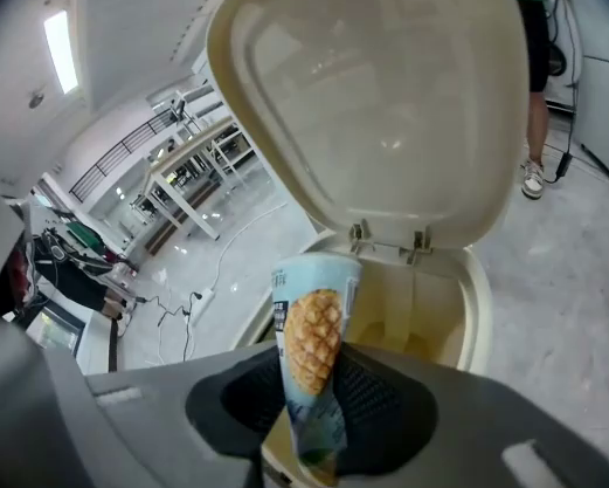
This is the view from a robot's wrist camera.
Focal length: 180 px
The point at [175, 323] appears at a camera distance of 939 mm.
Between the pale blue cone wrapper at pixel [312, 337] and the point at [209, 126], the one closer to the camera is the pale blue cone wrapper at pixel [312, 337].
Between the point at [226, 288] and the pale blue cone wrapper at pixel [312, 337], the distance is 999 mm.
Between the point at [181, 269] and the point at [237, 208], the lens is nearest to the point at [181, 269].
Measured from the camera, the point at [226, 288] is 946 mm away.
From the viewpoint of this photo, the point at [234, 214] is 1684 mm away.
